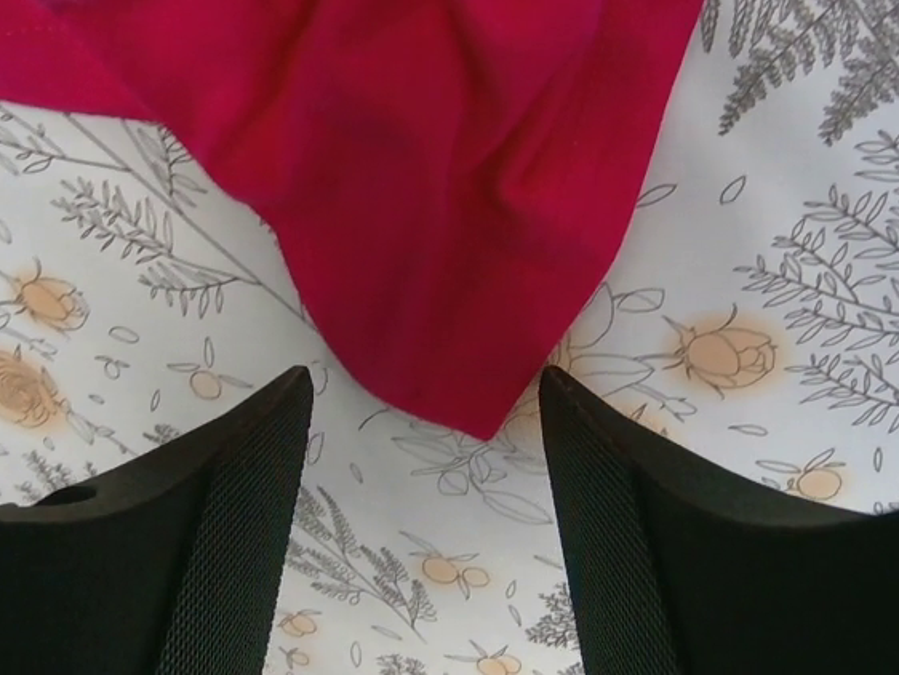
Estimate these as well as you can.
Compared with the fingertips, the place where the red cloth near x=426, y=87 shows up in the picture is higher.
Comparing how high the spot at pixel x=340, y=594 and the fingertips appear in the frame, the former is lower.
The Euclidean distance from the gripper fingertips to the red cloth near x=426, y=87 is 7.1cm.
